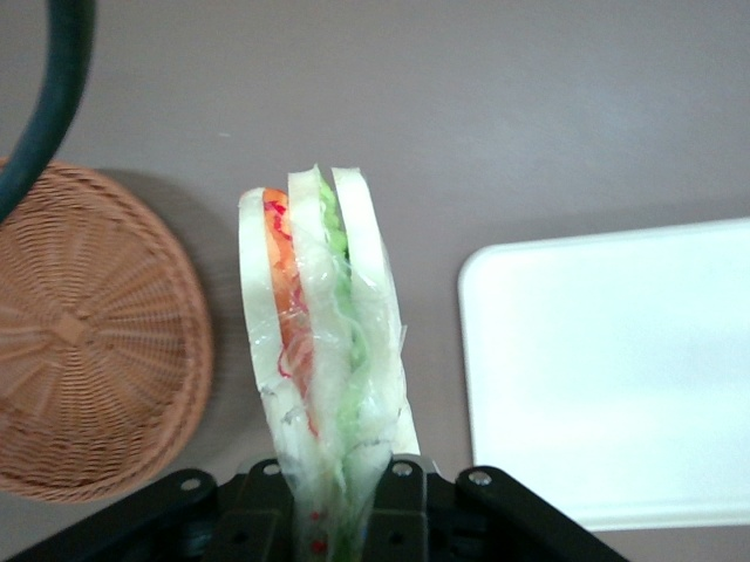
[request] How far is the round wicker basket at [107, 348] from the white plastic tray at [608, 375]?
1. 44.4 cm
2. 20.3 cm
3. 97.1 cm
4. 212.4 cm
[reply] 1
